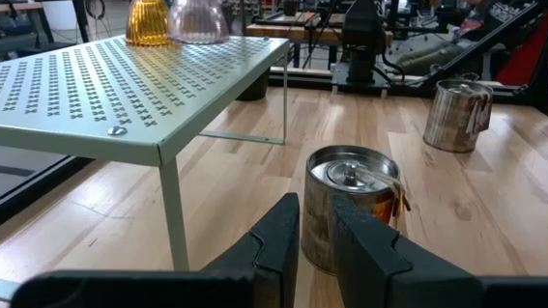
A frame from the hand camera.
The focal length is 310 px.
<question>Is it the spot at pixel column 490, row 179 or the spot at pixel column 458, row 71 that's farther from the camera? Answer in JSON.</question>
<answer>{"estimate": "spot at pixel column 458, row 71"}</answer>
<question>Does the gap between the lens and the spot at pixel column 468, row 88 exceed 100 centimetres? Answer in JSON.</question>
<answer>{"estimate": false}</answer>
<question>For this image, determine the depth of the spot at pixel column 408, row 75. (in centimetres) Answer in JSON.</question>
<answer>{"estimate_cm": 75.6}</answer>
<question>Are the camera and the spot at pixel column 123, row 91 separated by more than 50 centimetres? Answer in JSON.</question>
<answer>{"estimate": false}</answer>
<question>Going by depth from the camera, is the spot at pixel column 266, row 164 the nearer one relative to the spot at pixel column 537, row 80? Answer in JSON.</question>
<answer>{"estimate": true}</answer>
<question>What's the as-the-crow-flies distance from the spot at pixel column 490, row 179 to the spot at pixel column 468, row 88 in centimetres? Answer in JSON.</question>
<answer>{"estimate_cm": 13.9}</answer>
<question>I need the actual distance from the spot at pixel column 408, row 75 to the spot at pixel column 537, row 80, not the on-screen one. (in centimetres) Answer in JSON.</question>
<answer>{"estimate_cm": 26.1}</answer>
